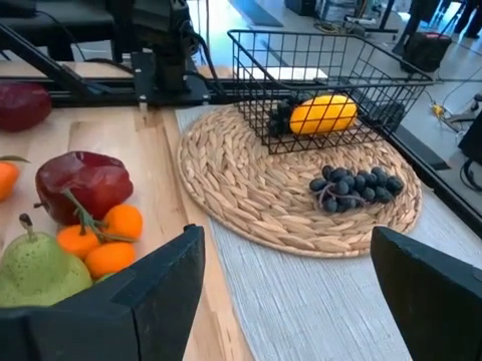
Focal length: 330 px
To get to the pear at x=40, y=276, does the dark red fruit at x=89, y=173 need to travel up or down in the frame?
Down
As seen in the frame, on which horizontal side of the pear are the fingertips?
Right
Would the gripper fingertips overshoot the pear given a forward move of 12 cm? (yes/no)
Yes
